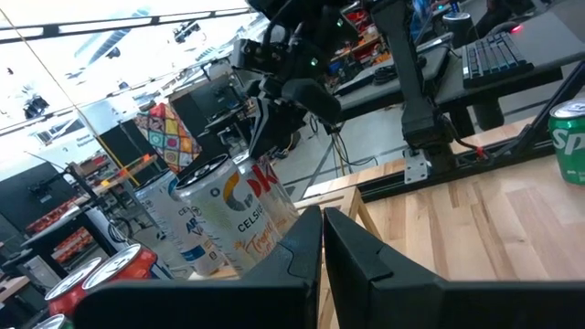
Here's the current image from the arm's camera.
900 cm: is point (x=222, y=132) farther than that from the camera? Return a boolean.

false

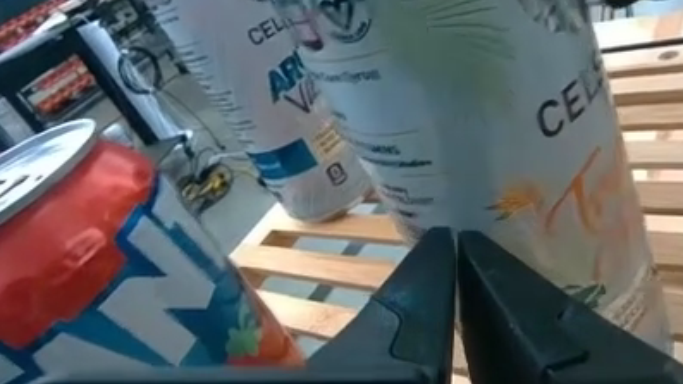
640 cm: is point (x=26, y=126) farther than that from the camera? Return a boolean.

false

